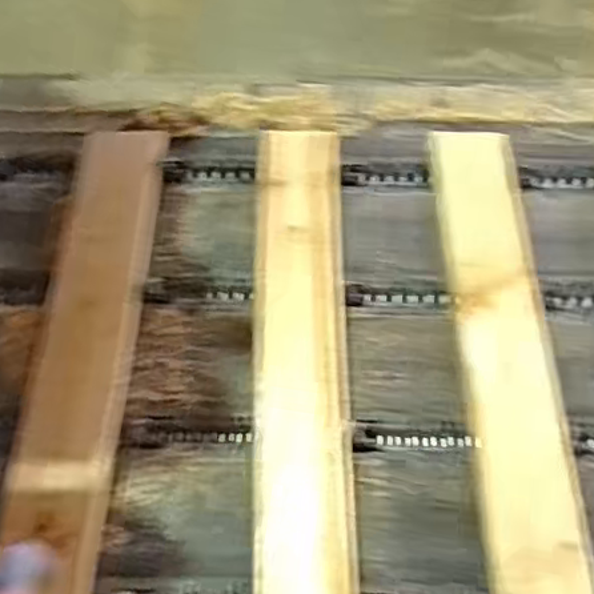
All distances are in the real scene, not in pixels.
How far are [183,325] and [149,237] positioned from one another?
8.8cm

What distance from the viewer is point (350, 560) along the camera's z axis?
0.530 meters

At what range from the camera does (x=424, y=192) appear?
2.430 feet

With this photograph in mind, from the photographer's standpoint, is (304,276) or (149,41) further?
(149,41)

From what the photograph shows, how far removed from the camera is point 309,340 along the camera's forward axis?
24.42 inches

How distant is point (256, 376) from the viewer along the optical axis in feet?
1.972

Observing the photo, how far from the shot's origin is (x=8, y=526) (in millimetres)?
506

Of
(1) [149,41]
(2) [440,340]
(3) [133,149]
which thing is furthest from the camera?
(1) [149,41]

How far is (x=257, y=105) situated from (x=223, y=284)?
220 millimetres

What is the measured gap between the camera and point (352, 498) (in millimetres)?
553

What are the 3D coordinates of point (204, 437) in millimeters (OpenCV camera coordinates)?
(-68, 103, 583)

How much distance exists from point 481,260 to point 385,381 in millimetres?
140

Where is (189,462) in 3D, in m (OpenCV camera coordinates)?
(-0.077, 0.119, 0.571)

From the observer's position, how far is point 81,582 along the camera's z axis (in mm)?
504

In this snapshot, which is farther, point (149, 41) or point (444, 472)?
point (149, 41)

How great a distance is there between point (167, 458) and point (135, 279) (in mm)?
153

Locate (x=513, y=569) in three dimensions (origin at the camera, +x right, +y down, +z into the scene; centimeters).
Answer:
(14.1, 17.8, 53.7)

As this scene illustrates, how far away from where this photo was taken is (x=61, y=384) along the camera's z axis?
0.575 metres

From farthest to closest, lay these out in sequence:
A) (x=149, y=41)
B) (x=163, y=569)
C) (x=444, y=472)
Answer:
(x=149, y=41) > (x=444, y=472) > (x=163, y=569)

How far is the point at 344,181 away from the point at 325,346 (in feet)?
0.598

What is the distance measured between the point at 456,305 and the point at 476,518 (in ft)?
0.592

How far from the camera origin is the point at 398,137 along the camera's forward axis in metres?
0.766

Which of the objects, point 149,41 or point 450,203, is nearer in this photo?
point 450,203
